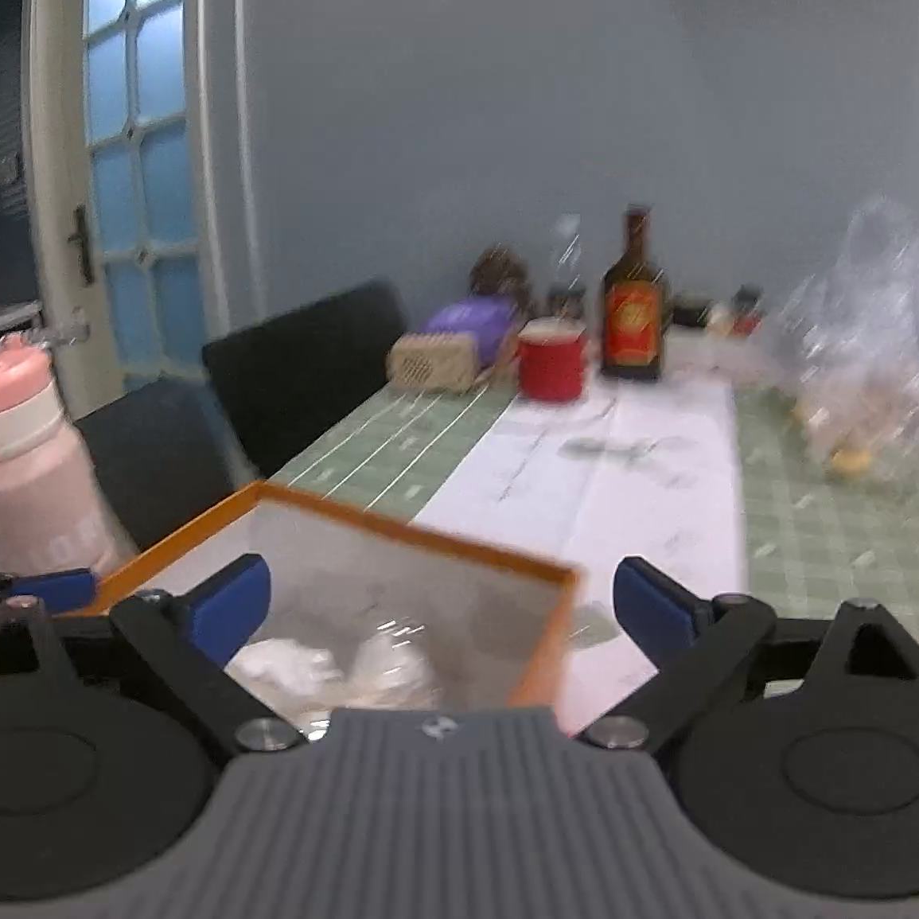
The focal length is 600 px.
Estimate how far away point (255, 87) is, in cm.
102.9
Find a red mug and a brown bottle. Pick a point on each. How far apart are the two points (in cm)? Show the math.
Red mug: pixel (552, 346), depth ≈ 72.3 cm
Brown bottle: pixel (636, 309), depth ≈ 77.3 cm
Gap across the image ≈ 14.0 cm
Depth gap = 77.3 - 72.3 = 5.0 cm
Straight-line distance = √(gap across the image² + depth gap²) = √(14.0² + 5.0²) = 14.9 cm
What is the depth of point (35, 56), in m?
1.208
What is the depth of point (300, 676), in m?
0.261
